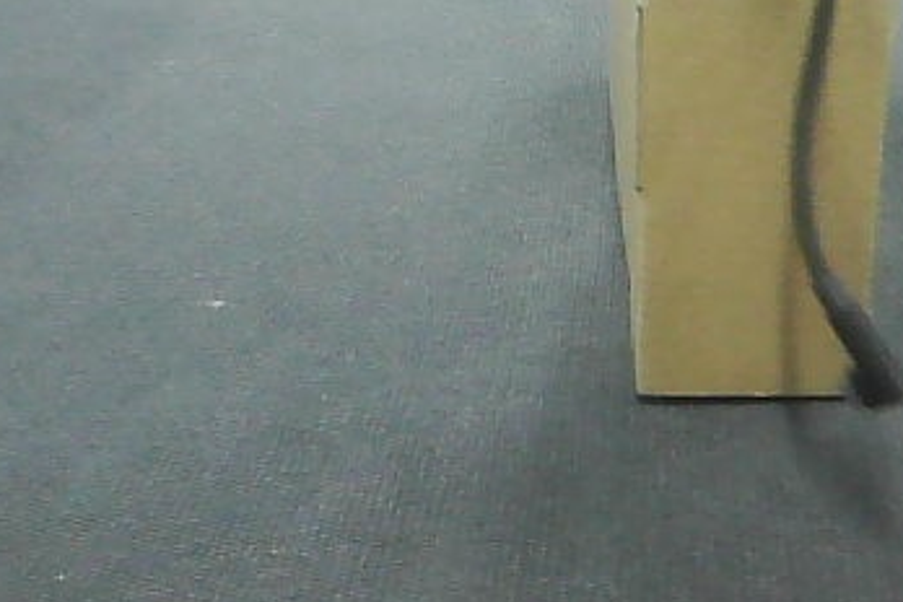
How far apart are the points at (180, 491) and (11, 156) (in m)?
0.23
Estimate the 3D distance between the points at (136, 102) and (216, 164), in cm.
7.8
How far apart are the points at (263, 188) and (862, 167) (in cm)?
24.0
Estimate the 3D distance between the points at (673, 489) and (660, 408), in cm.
2.4
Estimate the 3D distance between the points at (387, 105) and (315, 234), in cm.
11.7
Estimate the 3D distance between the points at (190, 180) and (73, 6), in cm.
24.7
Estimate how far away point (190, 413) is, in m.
0.32
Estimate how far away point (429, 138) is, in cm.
47.9
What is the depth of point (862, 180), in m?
0.28
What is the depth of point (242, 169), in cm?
45.6
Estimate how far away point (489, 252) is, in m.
0.40
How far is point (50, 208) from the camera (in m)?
0.43
